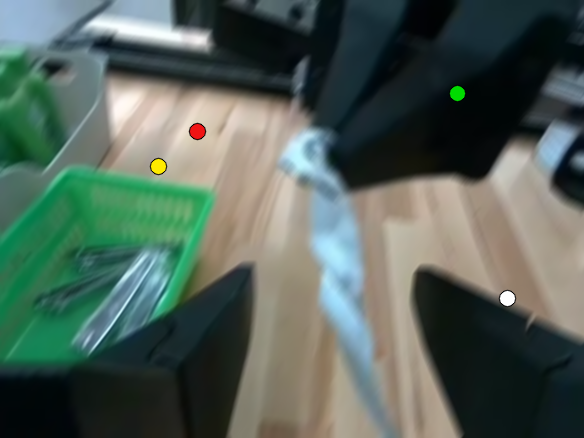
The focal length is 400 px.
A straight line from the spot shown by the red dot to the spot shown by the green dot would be 38.5 centimetres long.
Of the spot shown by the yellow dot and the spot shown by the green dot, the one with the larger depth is the spot shown by the yellow dot.
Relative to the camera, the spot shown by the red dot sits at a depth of 44.7 centimetres.
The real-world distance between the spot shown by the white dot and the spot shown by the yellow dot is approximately 33.9 centimetres.
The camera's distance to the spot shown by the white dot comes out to 31.7 centimetres.
